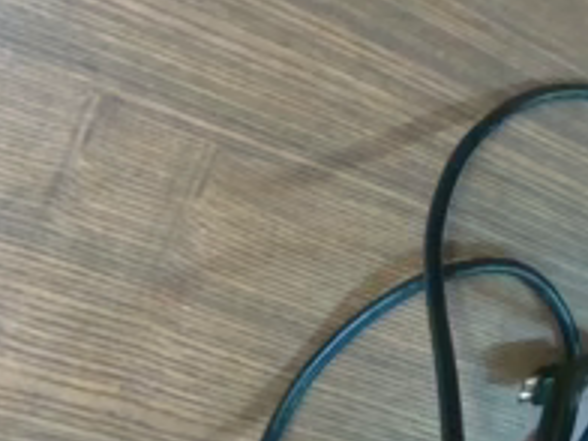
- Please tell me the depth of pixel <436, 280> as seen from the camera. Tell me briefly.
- 339 millimetres.
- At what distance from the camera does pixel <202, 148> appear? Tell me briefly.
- Looks like 318 millimetres.
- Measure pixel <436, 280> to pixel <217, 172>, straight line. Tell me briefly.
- Roughly 83 millimetres in a straight line.
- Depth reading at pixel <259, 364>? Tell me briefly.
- Looks like 331 millimetres.
